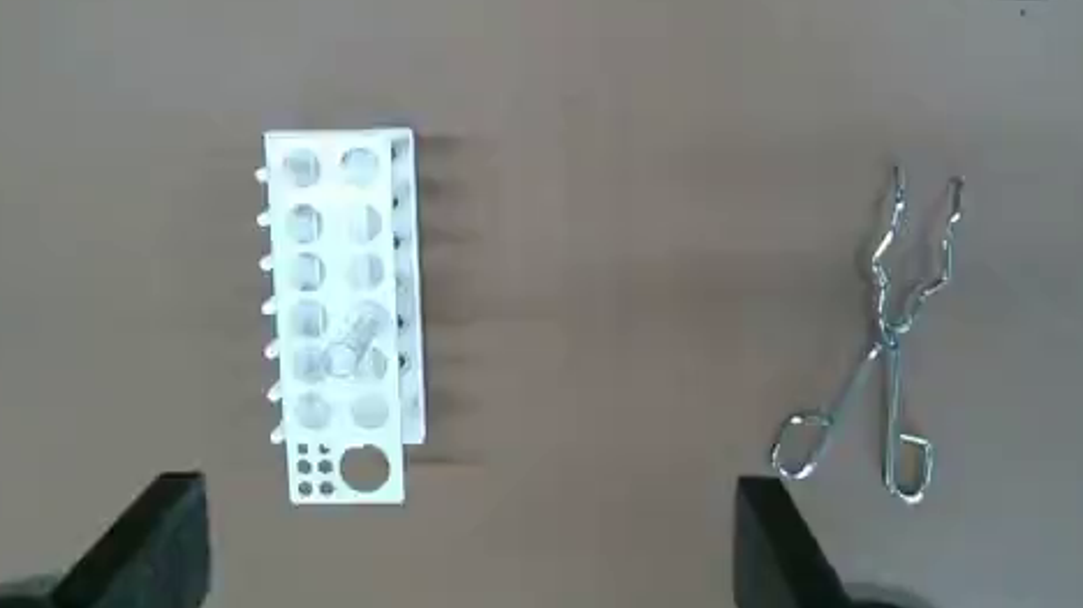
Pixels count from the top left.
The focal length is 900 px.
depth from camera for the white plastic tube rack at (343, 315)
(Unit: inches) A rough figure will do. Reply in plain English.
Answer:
21 inches, roughly.
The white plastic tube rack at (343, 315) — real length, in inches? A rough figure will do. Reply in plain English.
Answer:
That's around 9 inches.
